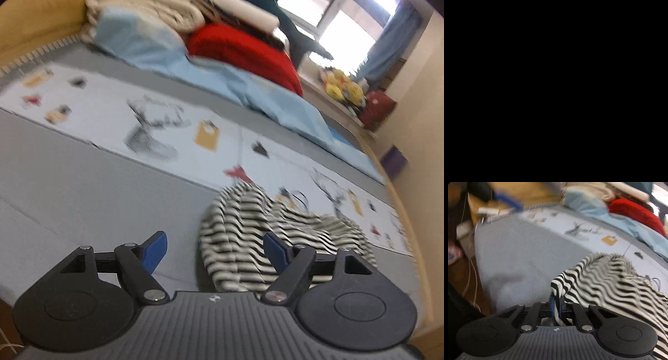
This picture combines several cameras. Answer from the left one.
### depth of the striped garment at (244, 236)
A rough figure will do.
Estimated at 333 millimetres.

### Estimate the real-world distance between the striped garment at (244, 236) and the bed cover at (83, 194). A rough figure will do.
roughly 287 millimetres

### What depth would a depth sensor at the camera report for the bed cover at (83, 194)? A rough figure will do.
303 millimetres from the camera.

### In this image, is the surface at (137, 177) over 700 millimetres away from the camera? Answer yes or no.
No.

### I want to know how far the red cushion at (244, 52) is from the camera. A rough figure will do.
It's 704 millimetres away.

### I need to know which of the surface at (50, 260) and the surface at (315, 36) is farther from the camera.
The surface at (315, 36), by depth.

### I'm trying to tell which is farther from the camera, the surface at (347, 37) or the surface at (200, 144).
The surface at (347, 37) is further.

### Depth estimate for the surface at (318, 90), please. A rough figure will do.
It's roughly 1224 millimetres from the lens.

